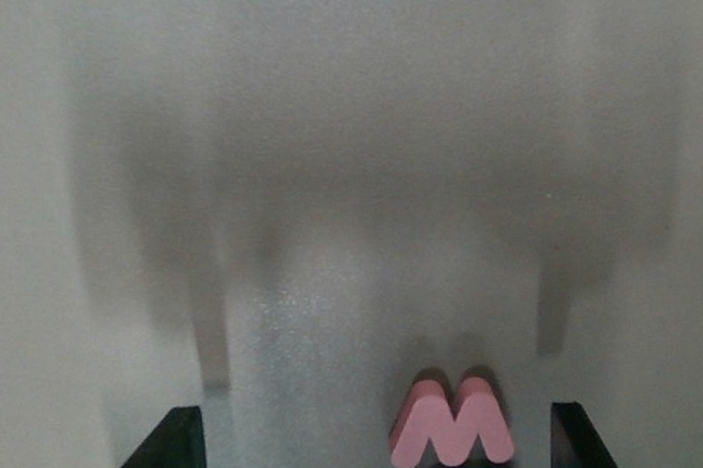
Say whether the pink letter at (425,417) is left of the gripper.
no
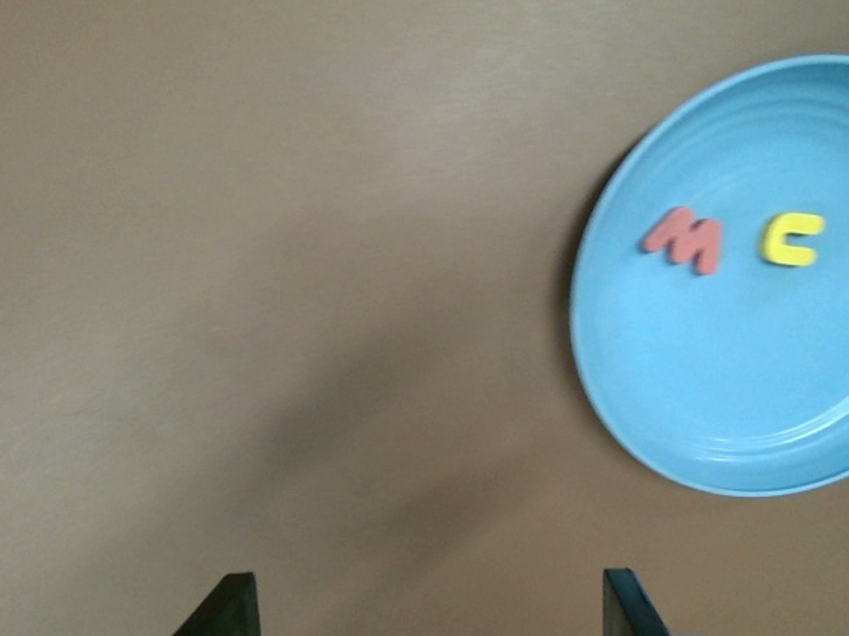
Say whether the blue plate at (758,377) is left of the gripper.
no
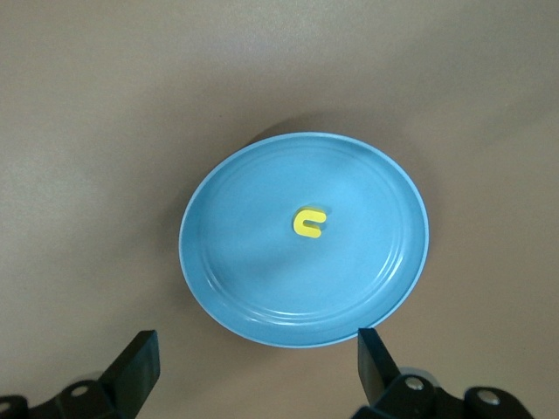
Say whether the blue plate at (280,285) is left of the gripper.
no
